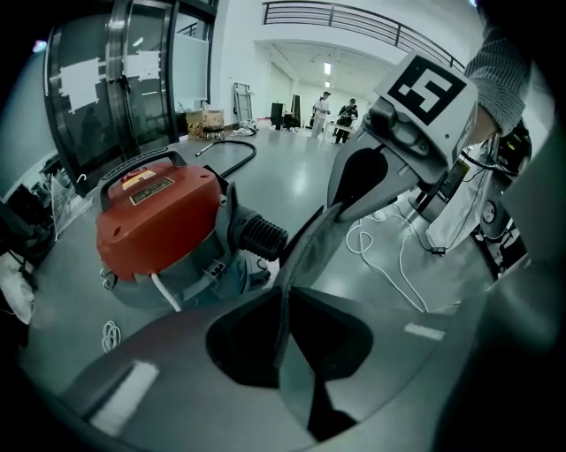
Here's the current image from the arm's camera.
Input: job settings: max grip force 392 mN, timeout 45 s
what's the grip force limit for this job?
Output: 392 mN
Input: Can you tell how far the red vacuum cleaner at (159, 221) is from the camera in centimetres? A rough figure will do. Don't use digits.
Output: Ten centimetres
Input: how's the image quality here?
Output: it's a bit soft with strong fisheye distortion and dark corners, but the room is fairly bright.
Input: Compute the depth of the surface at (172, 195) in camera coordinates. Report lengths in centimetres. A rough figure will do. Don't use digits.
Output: Twelve centimetres
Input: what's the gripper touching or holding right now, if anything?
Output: looks like a dark, flat, curved piece
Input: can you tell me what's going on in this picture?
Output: a fisheye view of a big indoor room with a grey floor, showing a gripper up close, a red-topped vacuum cleaner beside it, someone's hand at the right and a couple of people in the background.
